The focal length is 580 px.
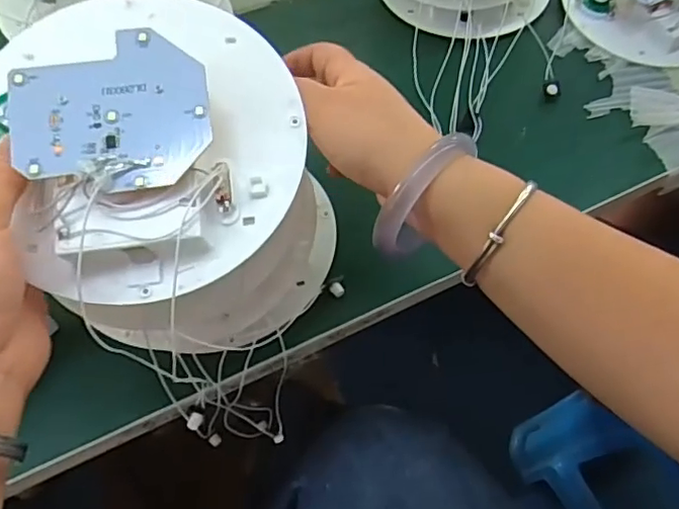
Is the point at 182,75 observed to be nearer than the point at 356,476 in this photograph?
Yes

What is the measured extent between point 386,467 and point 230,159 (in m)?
0.23

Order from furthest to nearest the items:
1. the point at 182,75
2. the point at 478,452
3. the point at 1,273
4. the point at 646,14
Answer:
the point at 478,452 → the point at 646,14 → the point at 182,75 → the point at 1,273

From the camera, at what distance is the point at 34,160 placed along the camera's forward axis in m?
0.26

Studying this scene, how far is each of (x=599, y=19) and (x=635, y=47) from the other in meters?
0.04

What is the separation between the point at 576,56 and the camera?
447 mm

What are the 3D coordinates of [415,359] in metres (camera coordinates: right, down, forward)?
(0.149, 0.202, 1.108)

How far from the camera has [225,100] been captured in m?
0.29

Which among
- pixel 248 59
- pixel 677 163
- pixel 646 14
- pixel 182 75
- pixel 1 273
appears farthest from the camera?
pixel 646 14

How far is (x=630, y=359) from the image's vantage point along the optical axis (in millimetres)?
235

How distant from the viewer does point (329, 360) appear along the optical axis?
113.3 cm

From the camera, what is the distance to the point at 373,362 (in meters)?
1.13

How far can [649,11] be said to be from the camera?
0.43 m

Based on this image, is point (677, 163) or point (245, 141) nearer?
point (245, 141)

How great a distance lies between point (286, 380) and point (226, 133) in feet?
1.91

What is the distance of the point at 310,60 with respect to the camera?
33.0cm

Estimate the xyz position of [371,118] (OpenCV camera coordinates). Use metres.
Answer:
(0.016, -0.063, 0.269)

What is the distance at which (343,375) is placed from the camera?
3.749ft

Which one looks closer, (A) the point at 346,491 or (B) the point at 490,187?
(B) the point at 490,187

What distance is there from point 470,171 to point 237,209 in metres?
0.11

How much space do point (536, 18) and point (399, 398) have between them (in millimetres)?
804

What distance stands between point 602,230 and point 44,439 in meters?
0.41

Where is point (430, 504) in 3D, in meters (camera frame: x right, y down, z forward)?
(0.060, 0.163, 0.376)
